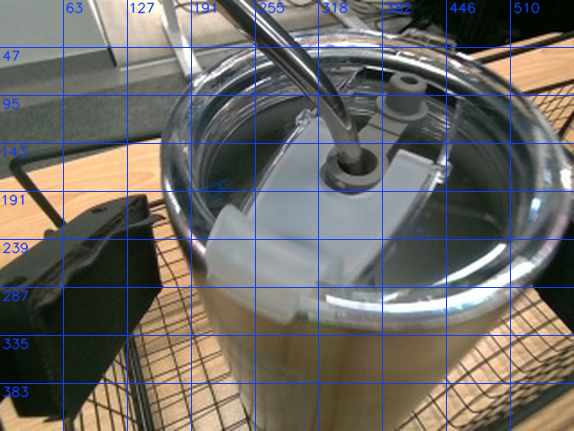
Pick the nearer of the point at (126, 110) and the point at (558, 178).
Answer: The point at (558, 178) sits closer.
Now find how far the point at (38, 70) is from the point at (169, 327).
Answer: I get 1598mm.
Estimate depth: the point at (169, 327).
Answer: Close to 232mm.
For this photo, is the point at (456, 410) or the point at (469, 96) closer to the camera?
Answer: Pretty sure it's the point at (469, 96).
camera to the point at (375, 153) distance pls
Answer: 85mm.
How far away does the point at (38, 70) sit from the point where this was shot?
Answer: The camera is 1473mm from the point at (38, 70).
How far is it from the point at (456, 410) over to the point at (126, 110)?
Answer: Roughly 1412mm.
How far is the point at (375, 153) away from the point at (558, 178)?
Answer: I'd say 38mm.
